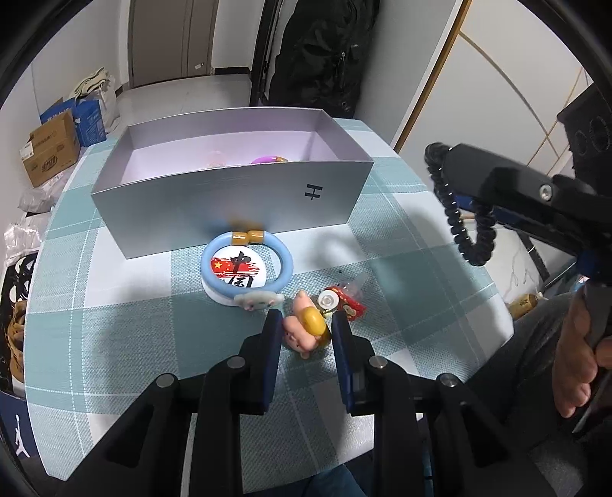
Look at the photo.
> Relative to the camera, is the pink pig charm at (304, 331) nearer than the point at (342, 300)? Answer yes or no.
yes
> Find the distance between the spot at (223, 439) and the camera. Spell it out.
four centimetres
> distance from camera to the silver box at (237, 199)? Spell it out.
thirteen centimetres
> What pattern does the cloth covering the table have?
A checked pattern
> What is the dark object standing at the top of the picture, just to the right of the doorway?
It appears to be a black bag, such as a backpack.
> How far into the scene is the spot at (420, 171), counting from the camera? Spell it out.
fifty centimetres
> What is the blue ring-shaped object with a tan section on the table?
It is a light blue loop that resembles a bracelet or wrist strap.
